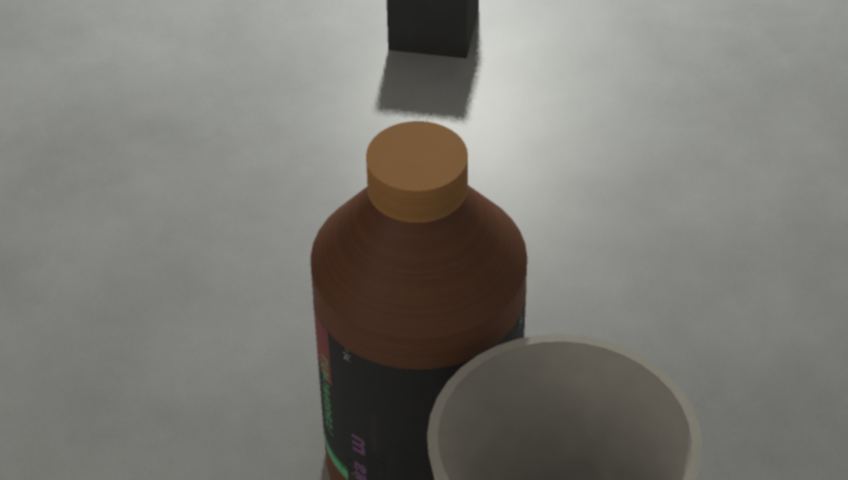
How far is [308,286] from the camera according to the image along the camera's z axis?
2.278 feet

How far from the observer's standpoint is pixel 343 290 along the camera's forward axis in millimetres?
551

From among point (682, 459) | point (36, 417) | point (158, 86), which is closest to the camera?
point (682, 459)

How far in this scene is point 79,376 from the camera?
66.5 centimetres

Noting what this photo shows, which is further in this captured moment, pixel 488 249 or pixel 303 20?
pixel 303 20

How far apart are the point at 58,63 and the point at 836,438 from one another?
365mm

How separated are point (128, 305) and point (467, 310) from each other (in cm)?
18.9

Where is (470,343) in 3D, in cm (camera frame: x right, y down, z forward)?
(1.4, 3.1, 55.2)

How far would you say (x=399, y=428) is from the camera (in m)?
0.577

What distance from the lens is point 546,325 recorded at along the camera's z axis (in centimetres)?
67.9

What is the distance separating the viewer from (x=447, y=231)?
542 millimetres

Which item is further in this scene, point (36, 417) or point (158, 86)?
point (158, 86)

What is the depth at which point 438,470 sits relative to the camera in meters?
0.521

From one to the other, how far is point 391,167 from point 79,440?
182 mm

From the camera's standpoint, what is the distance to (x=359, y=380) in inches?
22.34

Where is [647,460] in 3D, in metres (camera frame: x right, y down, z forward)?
(0.069, 0.068, 0.563)

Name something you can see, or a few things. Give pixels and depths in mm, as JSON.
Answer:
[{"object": "bottle", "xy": [408, 299], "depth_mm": 543}]

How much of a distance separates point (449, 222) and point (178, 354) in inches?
6.66
